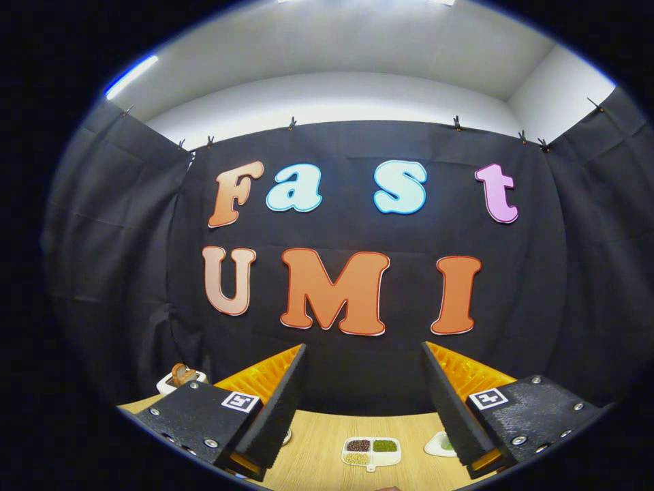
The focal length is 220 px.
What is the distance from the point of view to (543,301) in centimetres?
49.6

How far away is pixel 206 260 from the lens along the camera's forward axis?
851 mm

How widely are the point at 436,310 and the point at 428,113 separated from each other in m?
1.026

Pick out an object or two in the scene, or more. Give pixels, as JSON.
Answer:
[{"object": "pale wooden table", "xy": [319, 450]}, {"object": "white dish", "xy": [437, 443]}]

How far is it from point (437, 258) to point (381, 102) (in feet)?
3.069

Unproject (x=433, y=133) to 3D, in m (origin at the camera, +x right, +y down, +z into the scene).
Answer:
(0.404, -0.532, 0.720)

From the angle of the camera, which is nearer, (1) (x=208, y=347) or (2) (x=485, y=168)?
(2) (x=485, y=168)

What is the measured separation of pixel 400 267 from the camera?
0.662 m

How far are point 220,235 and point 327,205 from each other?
0.465 m

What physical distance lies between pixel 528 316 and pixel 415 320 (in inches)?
17.39

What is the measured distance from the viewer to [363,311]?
664mm

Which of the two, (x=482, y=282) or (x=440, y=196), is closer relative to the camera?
(x=482, y=282)

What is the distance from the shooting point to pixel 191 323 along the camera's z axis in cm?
83.5

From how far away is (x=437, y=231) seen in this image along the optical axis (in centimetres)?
65.2

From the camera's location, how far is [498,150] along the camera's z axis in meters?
0.639

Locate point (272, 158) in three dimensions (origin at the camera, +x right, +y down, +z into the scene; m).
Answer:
(-0.245, -0.418, 0.864)

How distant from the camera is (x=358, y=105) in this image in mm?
916
